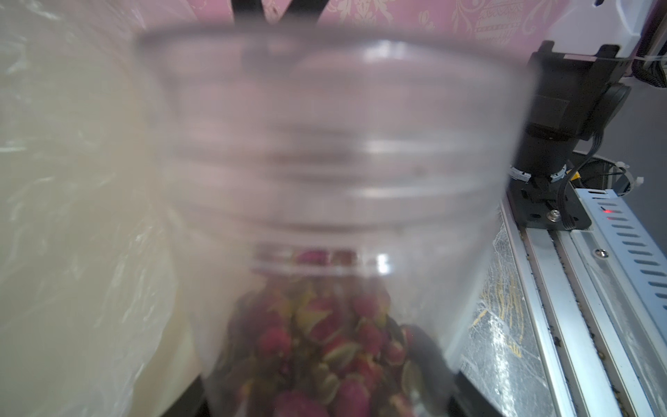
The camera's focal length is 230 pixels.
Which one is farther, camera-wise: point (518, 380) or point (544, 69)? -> Point (544, 69).
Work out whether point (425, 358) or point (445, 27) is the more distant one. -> Point (445, 27).
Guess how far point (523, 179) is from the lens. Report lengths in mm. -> 318 millimetres.
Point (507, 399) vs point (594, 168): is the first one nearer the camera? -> Yes.
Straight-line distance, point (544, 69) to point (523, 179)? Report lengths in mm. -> 128 millimetres.
